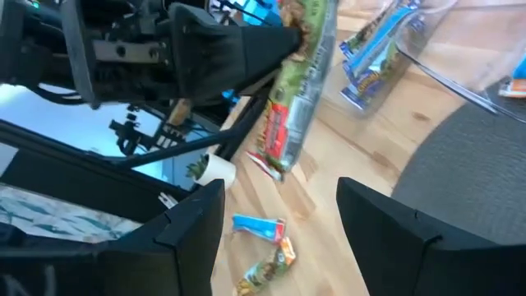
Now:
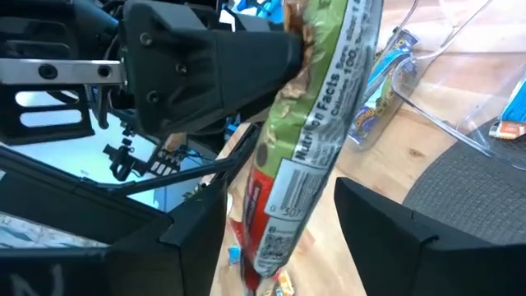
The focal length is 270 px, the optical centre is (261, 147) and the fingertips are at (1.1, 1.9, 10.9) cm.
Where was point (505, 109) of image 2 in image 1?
[518, 66]
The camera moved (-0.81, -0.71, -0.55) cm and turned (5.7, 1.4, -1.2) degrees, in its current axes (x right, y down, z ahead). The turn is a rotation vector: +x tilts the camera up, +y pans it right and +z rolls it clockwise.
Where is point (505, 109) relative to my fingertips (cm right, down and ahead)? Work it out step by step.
In image 1: (518, 66)
Lens distortion: small
With the camera's turn undone = (518, 66) rotated by (-5.7, -1.4, 1.2) degrees = (501, 101)
Shift in y = 101 - 109 = -8 px, too small to triangulate
Estimated depth ≈ 24.3 cm
Right of the camera ≈ 22.4 cm
Down from the camera ≈ -3.4 cm
Offset = (right, down, depth) - fingertips = (22.4, -3.4, 24.3) - (1.1, 1.9, 10.9) = (21.3, -5.3, 13.4) cm
Between the fingers? no
